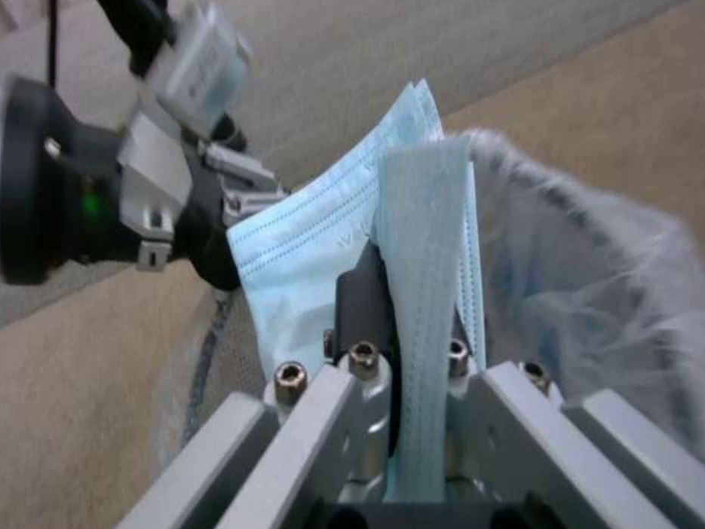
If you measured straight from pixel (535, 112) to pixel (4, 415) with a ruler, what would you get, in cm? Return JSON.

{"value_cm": 114}

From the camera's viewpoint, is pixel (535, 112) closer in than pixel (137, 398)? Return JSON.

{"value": false}

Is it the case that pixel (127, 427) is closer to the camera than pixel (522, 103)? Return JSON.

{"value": true}

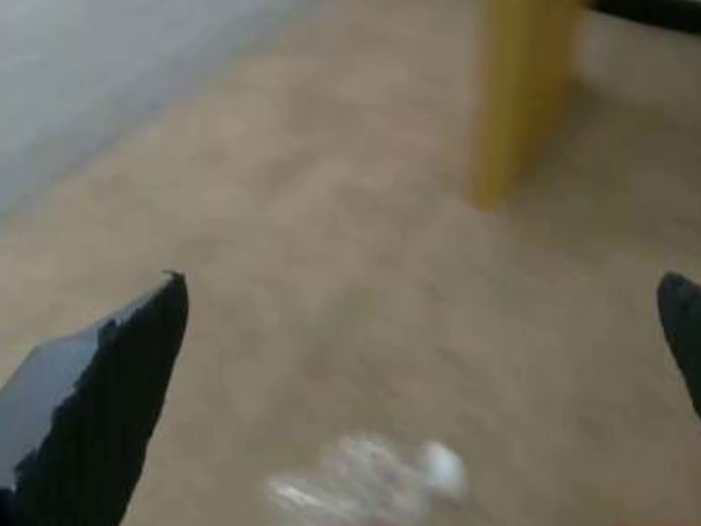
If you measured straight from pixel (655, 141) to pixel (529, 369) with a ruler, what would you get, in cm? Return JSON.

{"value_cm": 44}

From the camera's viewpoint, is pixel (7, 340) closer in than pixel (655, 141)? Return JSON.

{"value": true}

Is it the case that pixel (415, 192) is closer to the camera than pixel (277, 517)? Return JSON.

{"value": false}

